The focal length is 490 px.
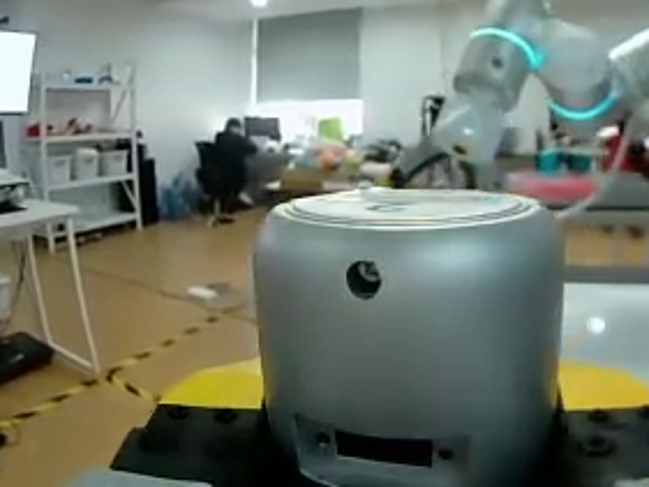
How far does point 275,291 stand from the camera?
0.081m

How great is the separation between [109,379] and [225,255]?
82.30 inches

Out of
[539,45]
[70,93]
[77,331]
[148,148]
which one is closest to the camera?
[539,45]

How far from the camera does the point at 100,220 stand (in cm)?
450.8

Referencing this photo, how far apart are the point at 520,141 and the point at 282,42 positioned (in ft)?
9.694

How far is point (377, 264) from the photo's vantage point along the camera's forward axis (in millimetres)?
69

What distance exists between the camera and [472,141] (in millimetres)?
564

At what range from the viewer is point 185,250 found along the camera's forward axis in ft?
13.504

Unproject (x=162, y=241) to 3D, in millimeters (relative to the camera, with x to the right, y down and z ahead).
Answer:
(-1508, 23, 4403)

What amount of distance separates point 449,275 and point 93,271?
3812 mm

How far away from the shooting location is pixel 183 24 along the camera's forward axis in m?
5.169

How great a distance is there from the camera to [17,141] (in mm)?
4042

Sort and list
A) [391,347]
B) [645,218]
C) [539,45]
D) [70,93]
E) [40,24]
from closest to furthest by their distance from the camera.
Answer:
1. [391,347]
2. [539,45]
3. [645,218]
4. [40,24]
5. [70,93]

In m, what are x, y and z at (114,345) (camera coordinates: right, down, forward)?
(-1.073, 0.543, 2.297)

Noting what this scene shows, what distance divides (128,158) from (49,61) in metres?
1.317

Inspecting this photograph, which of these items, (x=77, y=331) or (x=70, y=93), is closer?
(x=77, y=331)

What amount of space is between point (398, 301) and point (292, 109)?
5.654m

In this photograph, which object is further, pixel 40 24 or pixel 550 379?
pixel 40 24

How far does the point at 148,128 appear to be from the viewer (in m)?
5.119

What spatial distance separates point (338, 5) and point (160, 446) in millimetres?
5649

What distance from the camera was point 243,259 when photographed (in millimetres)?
3856

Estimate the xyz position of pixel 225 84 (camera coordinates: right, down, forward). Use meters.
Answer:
(-1.273, -1.897, 5.732)
